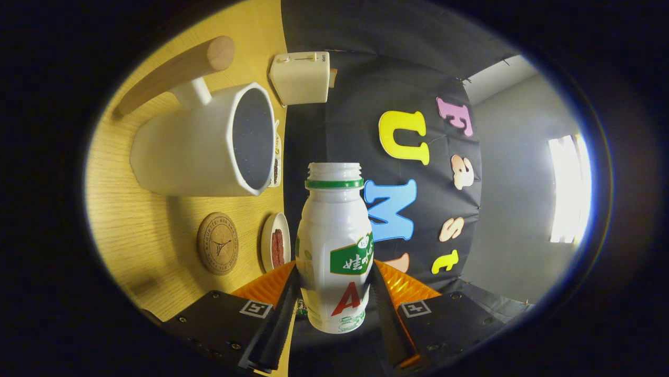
camera-to-point at (236, 228) distance = 10.2 in
the point at (353, 227) observed depth = 3.9 in
the point at (286, 309) to the point at (353, 227) straight line = 2.9 in
depth to the point at (360, 287) = 4.0 in
sensor-to-point at (336, 176) distance = 4.0 in
the point at (439, 224) z-depth = 37.0 in
spatial distance the point at (336, 176) to the point at (396, 235) = 36.5 in
the point at (396, 235) depth estimate = 35.5 in
